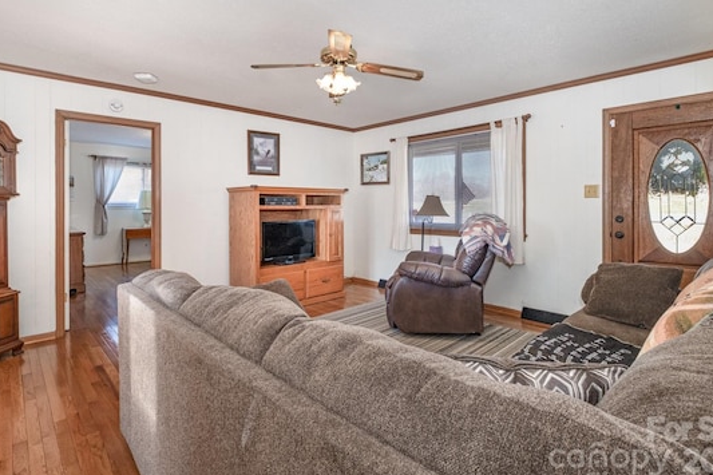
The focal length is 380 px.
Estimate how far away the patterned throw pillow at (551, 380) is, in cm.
83.7
